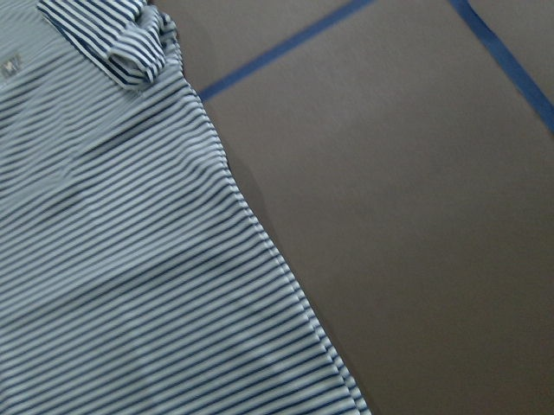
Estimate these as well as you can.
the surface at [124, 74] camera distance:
30.4 cm
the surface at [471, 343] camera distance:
22.0 cm
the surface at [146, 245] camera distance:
27.8 cm
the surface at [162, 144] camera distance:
29.4 cm
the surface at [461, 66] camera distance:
25.1 cm
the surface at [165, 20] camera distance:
31.2 cm
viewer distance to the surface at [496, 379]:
21.3 cm
